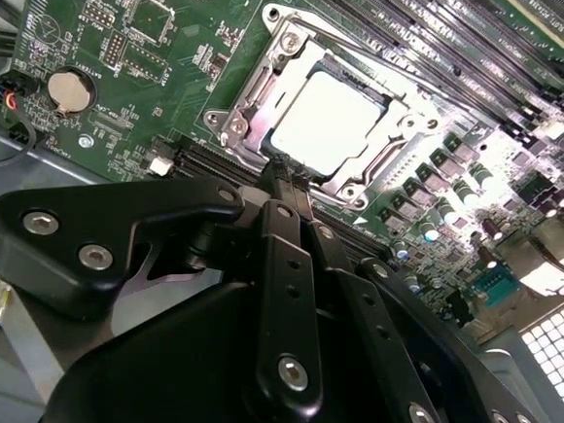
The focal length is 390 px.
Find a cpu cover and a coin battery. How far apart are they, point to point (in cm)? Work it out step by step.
Cpu cover: pixel (258, 90), depth ≈ 17.9 cm
Coin battery: pixel (71, 90), depth ≈ 18.3 cm
Offset in the image plane ≈ 8.9 cm
Depth offset = 18.3 - 17.9 = 0.4 cm
Distance = sqrt(offset in the image plane^2 + depth offset^2) = sqrt(8.9^2 + 0.4^2) = 8.9 cm
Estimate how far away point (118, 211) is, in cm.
8.6
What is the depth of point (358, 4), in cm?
16.0
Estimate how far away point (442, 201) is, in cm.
21.6
